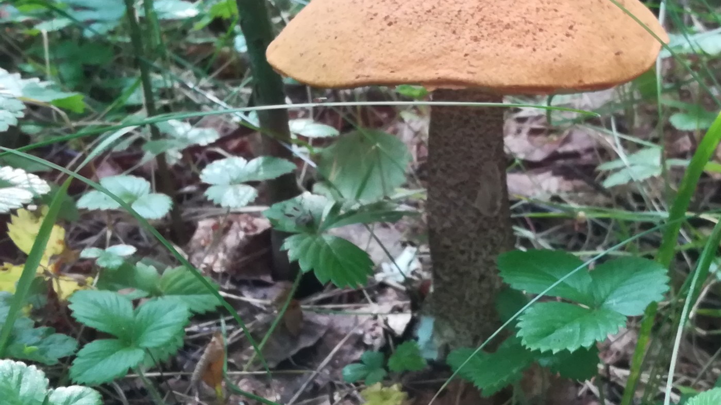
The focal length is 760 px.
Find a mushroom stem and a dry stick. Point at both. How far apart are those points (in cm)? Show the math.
Mushroom stem: pixel (466, 214), depth ≈ 31.0 cm
Dry stick: pixel (145, 79), depth ≈ 34.2 cm
Difference across the image ≈ 15.4 cm
Depth difference = 34.2 - 31.0 = 3.2 cm
Straight-line distance = √(difference across the image² + depth difference²) = √(15.4² + 3.2²) = 15.7 cm
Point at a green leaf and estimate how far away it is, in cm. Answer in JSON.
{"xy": [567, 326], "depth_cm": 23.3}
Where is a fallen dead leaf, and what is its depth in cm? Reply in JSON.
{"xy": [233, 247], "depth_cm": 35.8}
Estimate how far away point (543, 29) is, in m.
0.25
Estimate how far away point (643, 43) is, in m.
0.27
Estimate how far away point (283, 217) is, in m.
0.30
